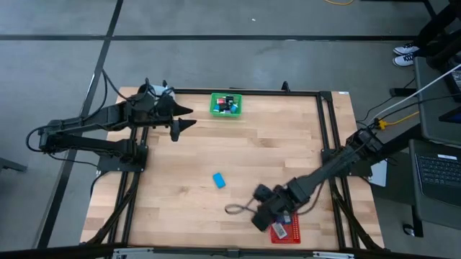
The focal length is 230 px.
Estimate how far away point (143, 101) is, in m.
0.65
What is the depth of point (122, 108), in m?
0.70
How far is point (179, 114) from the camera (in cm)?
82.1
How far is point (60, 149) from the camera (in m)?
0.75
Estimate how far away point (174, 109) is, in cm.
80.2
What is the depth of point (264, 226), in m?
0.76
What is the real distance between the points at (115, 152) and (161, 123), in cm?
29.0
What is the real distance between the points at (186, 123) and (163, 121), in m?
0.07
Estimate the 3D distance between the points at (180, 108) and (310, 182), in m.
0.49
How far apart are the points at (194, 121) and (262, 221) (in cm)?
40.5
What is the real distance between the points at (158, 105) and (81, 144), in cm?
32.5
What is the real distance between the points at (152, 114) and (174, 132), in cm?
9.8
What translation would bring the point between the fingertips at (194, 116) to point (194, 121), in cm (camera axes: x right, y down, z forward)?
0.2, 2.1, -2.9
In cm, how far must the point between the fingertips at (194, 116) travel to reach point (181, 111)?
5.2
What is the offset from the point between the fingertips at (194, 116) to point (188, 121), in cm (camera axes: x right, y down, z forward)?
-1.4, 2.2, -4.8
